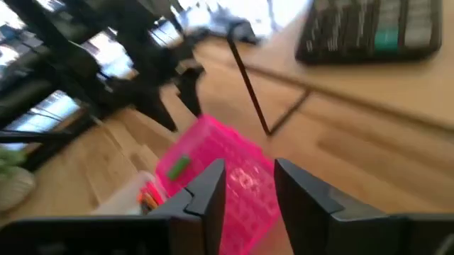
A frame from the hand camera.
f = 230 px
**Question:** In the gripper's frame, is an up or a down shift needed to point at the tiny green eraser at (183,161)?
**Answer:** Down

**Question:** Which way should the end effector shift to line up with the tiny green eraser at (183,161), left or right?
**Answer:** Left

